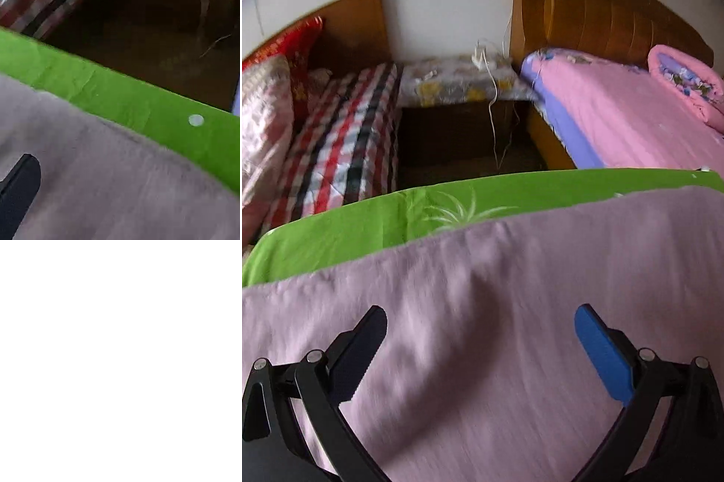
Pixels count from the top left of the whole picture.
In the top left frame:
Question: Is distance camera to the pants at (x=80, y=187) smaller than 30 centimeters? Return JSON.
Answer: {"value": true}

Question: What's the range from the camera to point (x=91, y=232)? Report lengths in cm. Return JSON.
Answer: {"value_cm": 13.7}

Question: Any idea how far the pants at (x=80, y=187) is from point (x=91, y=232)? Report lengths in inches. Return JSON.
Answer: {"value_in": 1.0}

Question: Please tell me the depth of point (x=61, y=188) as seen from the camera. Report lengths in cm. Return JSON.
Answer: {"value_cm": 15.0}

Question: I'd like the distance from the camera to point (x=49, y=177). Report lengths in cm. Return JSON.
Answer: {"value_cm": 15.4}

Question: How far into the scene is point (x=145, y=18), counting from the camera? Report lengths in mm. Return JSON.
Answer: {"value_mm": 1107}

